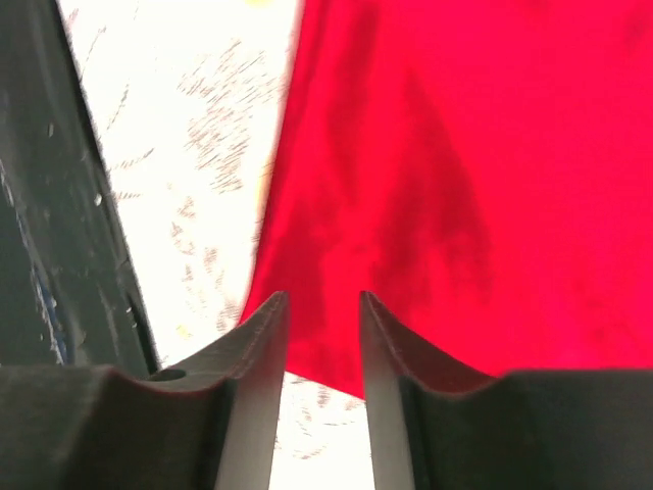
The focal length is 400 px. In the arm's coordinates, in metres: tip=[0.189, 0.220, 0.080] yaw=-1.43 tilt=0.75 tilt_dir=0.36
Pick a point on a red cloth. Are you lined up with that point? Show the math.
Red cloth: pixel (463, 174)
Spot straight below the gripper: (349, 268)
Gap right in the picture ≈ 0.055 m
Gap up in the picture ≈ 0.048 m
Picture right, in the arm's axes = (cos(yaw), sin(yaw)) = (cos(-1.43), sin(-1.43)) = (0.140, -0.990)
Picture up, in the arm's axes = (-sin(yaw), cos(yaw)) = (0.990, 0.140)
Move = gap right × picture right + gap up × picture up = 0.055 × (0.140, -0.990) + 0.048 × (0.990, 0.140) = (0.055, -0.048) m
Goal = tip + move = (0.189, 0.220) + (0.055, -0.048) = (0.244, 0.172) m
Length of the move = √(0.055² + (-0.048)²) = 0.073 m
Lined up (within 0.02 m)? 0.073 ≥ 0.02, so no
